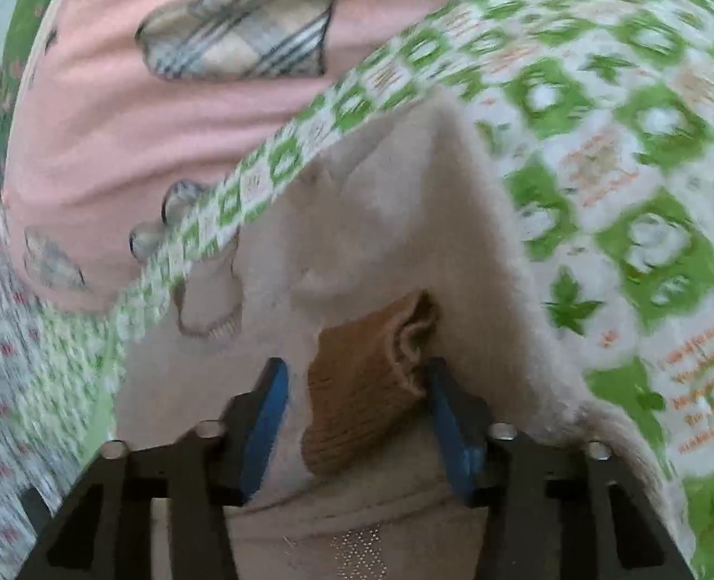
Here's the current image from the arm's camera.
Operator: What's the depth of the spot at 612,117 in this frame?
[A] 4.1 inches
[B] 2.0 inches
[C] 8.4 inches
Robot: [A] 4.1 inches
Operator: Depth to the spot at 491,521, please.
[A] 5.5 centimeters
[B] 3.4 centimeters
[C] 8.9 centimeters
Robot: [A] 5.5 centimeters
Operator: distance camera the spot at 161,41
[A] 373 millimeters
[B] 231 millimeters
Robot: [B] 231 millimeters
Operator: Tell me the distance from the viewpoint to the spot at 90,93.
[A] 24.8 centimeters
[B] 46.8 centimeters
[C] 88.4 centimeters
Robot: [A] 24.8 centimeters
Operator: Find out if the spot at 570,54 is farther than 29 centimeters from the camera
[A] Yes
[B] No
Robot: [B] No
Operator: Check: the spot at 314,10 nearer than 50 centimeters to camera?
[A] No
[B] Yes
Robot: [B] Yes
